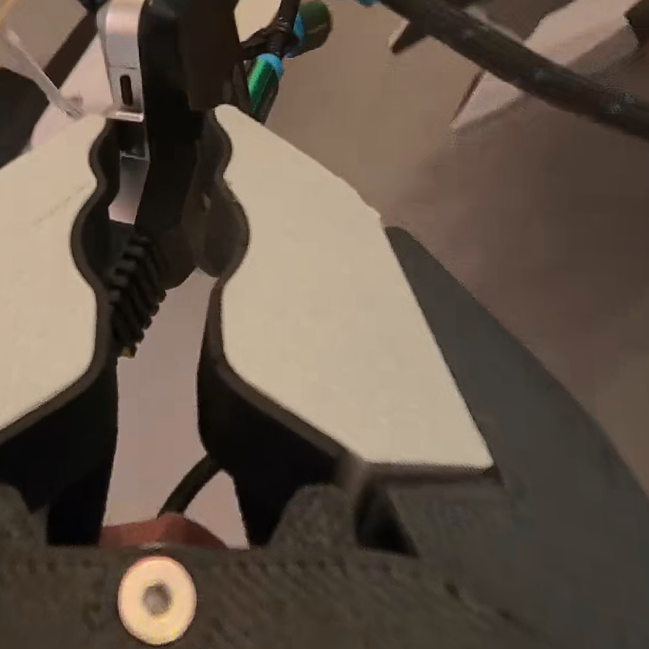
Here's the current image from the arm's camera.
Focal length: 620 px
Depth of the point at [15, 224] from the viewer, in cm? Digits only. 8.4
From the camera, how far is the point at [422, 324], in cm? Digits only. 8.6
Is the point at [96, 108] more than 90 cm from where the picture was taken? no
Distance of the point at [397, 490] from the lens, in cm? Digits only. 7.0
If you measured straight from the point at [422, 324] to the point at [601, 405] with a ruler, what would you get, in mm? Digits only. 240
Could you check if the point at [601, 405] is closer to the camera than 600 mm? yes
